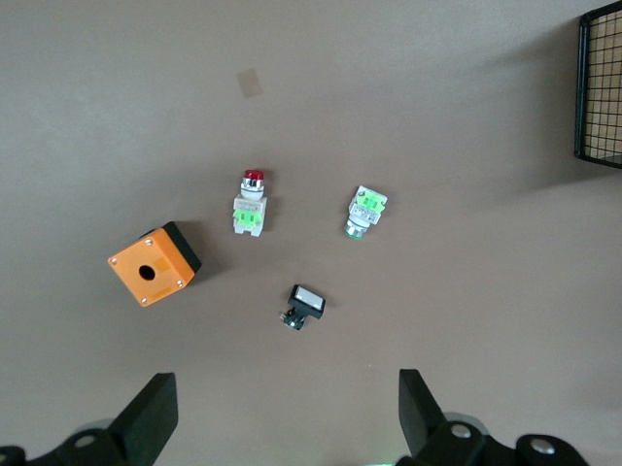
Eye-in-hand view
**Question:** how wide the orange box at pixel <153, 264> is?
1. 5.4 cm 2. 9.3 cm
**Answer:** 2

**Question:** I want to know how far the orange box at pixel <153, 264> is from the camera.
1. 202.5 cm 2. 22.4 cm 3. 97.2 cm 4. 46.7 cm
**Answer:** 4

